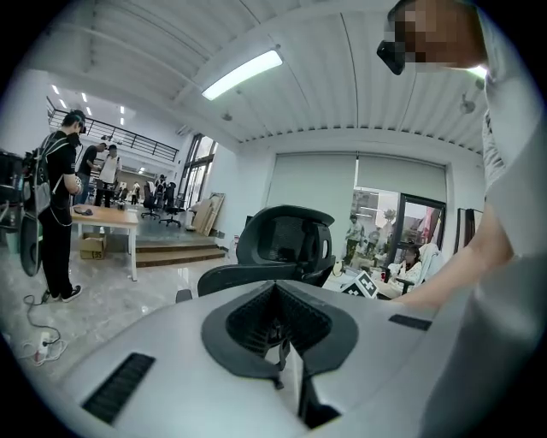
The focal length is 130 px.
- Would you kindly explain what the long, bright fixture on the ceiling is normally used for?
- It is normally used to light up the room.
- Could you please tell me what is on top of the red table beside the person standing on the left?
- The table is actually light brown wood.
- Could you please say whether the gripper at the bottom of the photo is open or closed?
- The gripper appears to be open, with a gap between its jaws.
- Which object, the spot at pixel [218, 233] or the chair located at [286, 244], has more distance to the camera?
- The spot at pixel [218, 233].
